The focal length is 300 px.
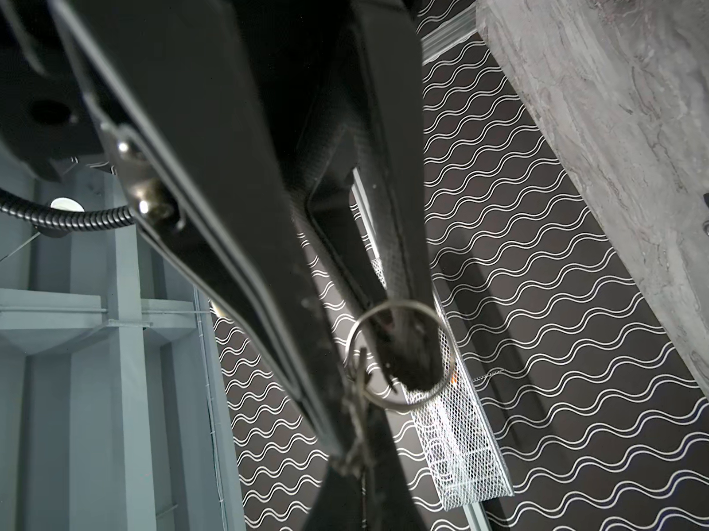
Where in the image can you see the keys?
[359, 414]

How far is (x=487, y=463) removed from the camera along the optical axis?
0.448m

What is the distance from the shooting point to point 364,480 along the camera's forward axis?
0.067 metres

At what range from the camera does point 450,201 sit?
0.661 metres

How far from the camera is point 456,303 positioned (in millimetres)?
631

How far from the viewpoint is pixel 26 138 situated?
72 millimetres

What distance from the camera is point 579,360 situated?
0.530 metres

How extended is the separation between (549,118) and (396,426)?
0.627 m

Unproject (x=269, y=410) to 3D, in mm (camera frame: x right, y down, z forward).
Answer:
(-205, 328, 755)

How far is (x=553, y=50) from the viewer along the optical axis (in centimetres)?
41.2

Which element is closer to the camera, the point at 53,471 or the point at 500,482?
the point at 500,482

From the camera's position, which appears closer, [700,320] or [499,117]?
[700,320]

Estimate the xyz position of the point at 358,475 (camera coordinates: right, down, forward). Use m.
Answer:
(0.001, 0.042, 0.067)

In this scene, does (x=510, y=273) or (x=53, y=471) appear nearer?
(x=510, y=273)

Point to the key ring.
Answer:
[398, 354]

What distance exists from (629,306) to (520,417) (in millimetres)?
270

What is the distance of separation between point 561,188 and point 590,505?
1.726 ft

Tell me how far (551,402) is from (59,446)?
8.765ft

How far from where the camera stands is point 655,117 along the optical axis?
0.975 ft
